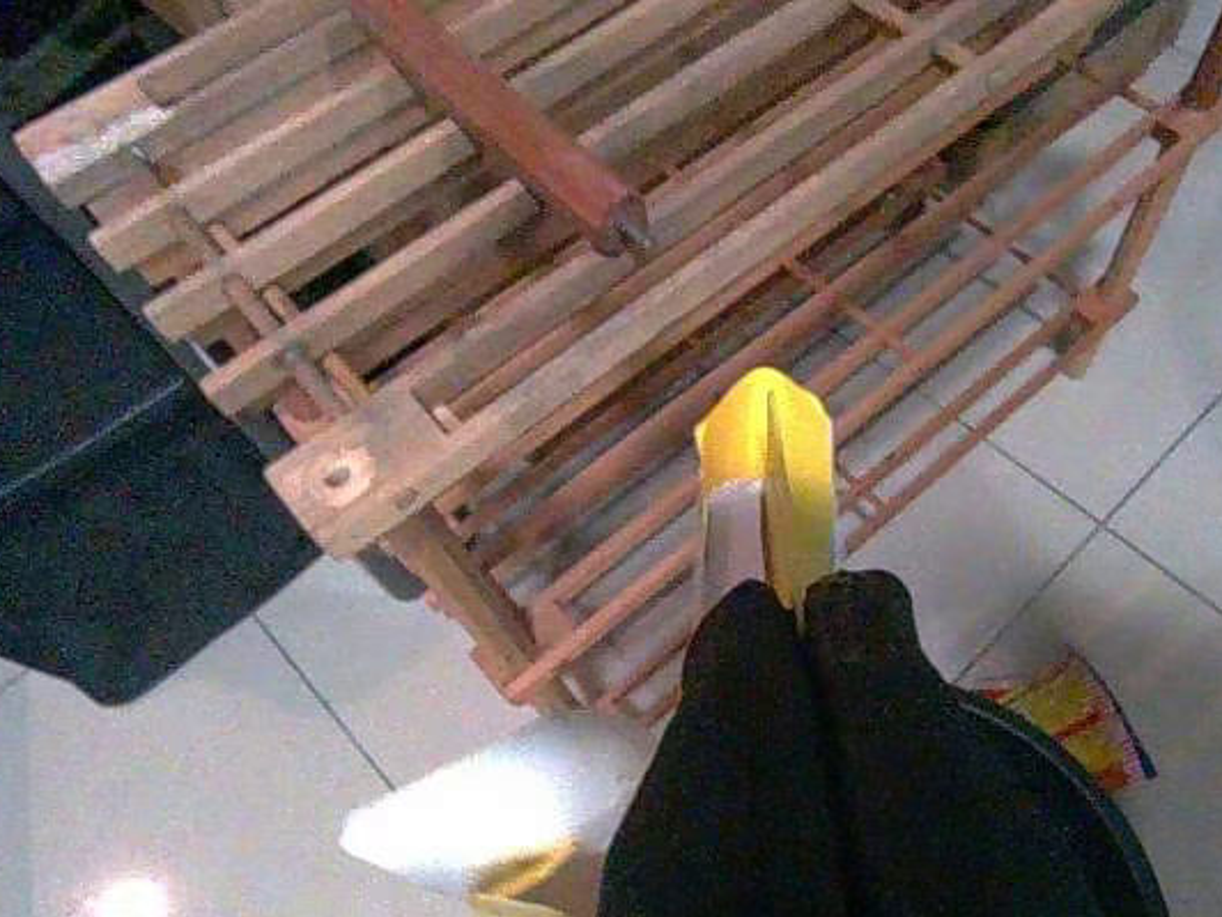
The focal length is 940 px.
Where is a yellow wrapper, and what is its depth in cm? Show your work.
Location: (763, 474)
Opposite edges: (701, 491), (834, 485)
Apparent span = √((834 − 701)² + (491 − 485)²) = 133 px
Real span ≈ 1.9 cm
Distance from the camera = focal length × real span ÷ apparent span = 940 × 1.9 ÷ 133 = 13.4 cm
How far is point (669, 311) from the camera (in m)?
0.323
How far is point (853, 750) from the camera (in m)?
0.071
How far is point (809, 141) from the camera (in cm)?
35.9
